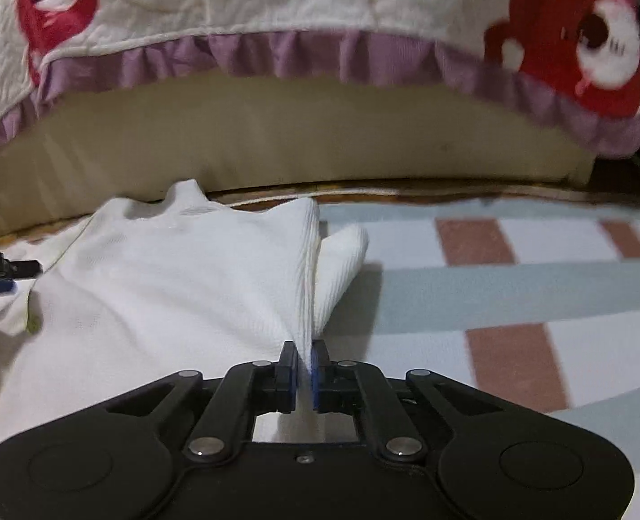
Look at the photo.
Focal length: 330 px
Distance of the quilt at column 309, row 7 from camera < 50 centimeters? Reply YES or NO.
YES

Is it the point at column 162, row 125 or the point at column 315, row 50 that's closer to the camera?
the point at column 315, row 50

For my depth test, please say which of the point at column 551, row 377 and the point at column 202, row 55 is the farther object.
the point at column 202, row 55

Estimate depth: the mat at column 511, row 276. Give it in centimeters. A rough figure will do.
about 25 centimeters

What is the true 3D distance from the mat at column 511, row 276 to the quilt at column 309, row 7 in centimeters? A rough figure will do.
about 28 centimeters

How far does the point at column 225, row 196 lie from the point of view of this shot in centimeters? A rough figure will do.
about 38 centimeters

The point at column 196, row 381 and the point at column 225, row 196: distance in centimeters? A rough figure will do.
about 32 centimeters

